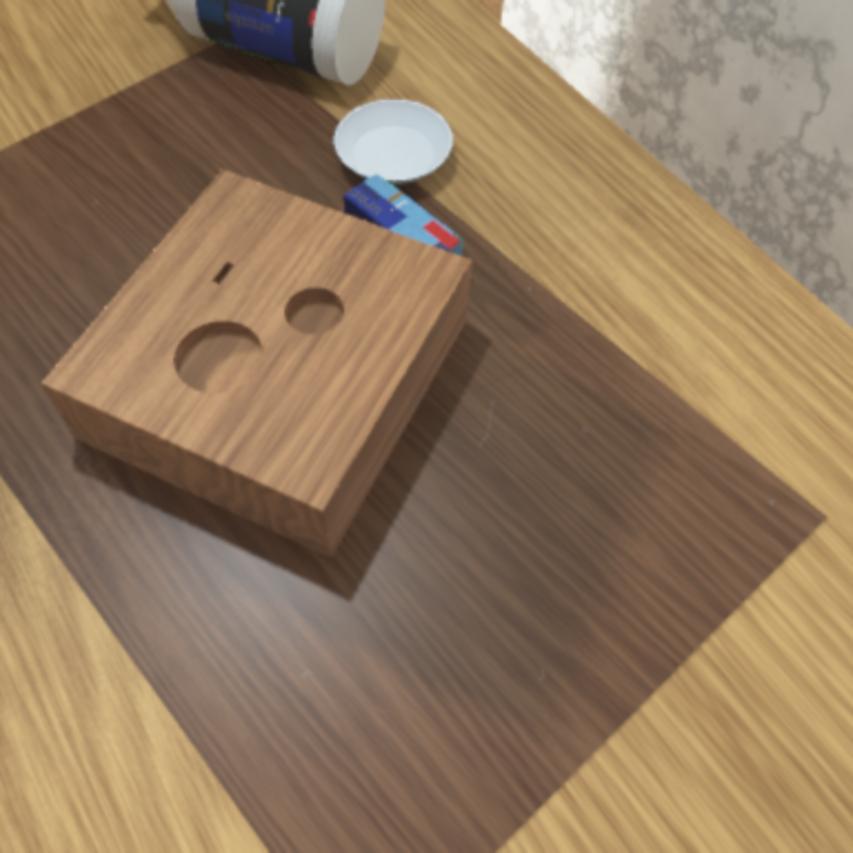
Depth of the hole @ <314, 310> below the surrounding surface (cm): 0.9
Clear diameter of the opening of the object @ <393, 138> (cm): 6.6
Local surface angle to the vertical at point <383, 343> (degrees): 90
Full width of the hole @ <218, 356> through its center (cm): 4.0
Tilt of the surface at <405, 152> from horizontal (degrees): 0
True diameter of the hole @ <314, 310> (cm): 2.8
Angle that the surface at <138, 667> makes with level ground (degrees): 3
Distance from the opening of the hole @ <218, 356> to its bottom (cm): 0.8
